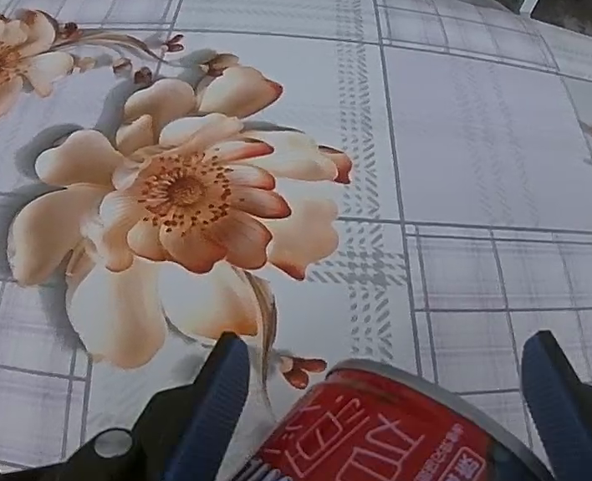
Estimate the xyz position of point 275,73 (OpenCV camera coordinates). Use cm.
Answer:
(-1.0, -7.1, 21.4)

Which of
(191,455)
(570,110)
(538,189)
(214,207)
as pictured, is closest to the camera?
(191,455)

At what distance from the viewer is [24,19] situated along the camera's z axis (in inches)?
8.67

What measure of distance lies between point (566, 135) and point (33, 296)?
9.10 inches

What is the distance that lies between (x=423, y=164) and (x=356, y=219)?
4.0cm

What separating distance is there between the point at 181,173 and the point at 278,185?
0.116 ft

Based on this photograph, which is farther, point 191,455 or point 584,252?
point 584,252

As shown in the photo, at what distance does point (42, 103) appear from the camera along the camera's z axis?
192 mm

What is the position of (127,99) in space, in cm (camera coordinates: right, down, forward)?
(-7.0, -5.6, 19.8)

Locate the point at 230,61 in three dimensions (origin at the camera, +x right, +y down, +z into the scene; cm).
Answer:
(-3.0, -7.7, 21.5)

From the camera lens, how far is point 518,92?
22.6 cm

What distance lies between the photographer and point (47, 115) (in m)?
0.189

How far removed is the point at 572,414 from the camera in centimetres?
8.0

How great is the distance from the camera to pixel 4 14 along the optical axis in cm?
22.2

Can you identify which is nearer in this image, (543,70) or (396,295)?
(396,295)

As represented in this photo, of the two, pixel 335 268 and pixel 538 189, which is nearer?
pixel 335 268

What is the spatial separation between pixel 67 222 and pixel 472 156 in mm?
158

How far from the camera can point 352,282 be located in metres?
0.167

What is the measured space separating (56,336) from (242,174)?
3.38 inches

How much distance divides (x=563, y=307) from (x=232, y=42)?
17.9 centimetres

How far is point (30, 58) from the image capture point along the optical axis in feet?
0.675

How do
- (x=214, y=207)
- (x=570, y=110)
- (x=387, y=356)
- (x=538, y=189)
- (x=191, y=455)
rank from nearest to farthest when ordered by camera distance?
(x=191, y=455) < (x=387, y=356) < (x=214, y=207) < (x=538, y=189) < (x=570, y=110)

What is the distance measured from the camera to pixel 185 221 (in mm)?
172
